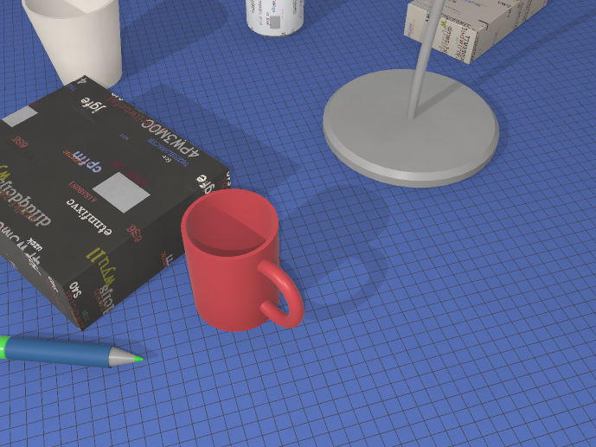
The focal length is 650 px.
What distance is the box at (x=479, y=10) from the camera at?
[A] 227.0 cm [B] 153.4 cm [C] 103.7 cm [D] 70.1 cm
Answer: D
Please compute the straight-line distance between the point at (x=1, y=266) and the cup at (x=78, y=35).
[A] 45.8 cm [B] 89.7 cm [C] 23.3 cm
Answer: C
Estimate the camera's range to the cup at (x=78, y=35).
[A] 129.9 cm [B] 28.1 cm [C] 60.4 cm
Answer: C
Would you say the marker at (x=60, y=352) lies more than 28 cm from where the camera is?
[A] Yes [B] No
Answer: A
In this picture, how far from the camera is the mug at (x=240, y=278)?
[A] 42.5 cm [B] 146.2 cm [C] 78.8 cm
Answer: A
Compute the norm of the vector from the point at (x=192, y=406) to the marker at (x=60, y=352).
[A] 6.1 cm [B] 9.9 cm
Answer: B
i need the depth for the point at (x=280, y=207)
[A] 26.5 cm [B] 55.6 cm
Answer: B
